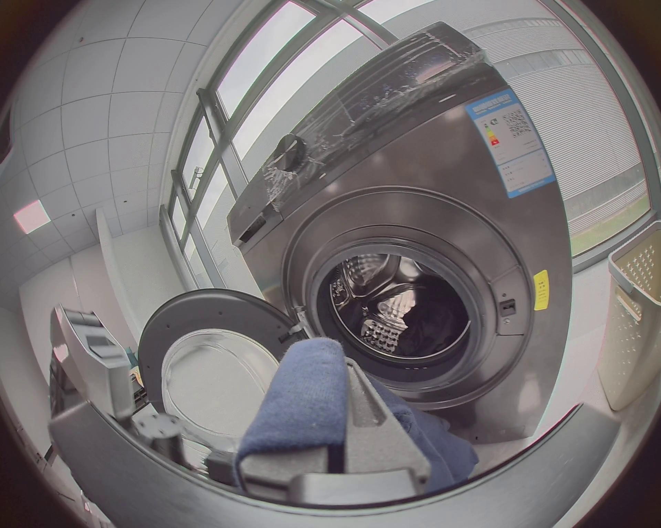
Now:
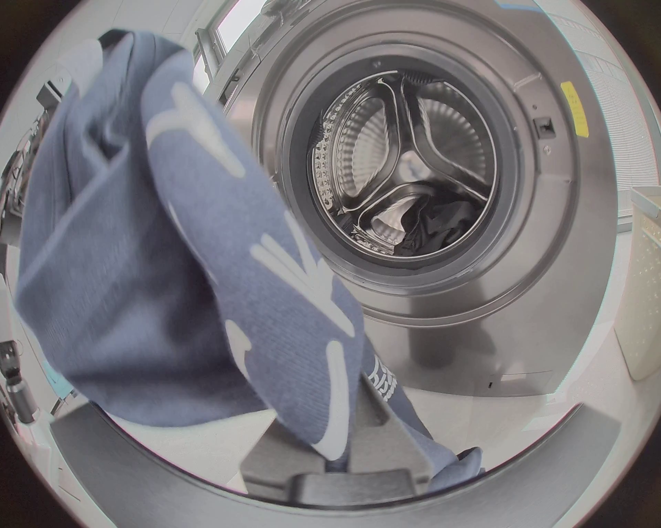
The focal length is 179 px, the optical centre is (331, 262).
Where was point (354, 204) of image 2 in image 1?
[362, 292]
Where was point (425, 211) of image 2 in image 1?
[421, 318]
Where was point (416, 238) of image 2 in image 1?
[416, 338]
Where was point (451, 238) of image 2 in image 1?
[440, 348]
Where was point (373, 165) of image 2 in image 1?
[377, 264]
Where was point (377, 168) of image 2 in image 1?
[380, 267]
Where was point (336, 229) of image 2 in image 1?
[353, 339]
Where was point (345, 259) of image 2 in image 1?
[362, 366]
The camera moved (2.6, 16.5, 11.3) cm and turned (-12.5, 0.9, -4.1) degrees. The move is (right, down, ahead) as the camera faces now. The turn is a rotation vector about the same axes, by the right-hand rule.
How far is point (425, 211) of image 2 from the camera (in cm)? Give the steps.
Same point in image 1: (421, 318)
Lens distortion: too large to triangulate
Depth ≈ 34.1 cm
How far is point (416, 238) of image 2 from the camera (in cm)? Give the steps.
Same point in image 1: (416, 338)
Lens distortion: too large to triangulate
Depth ≈ 31.7 cm
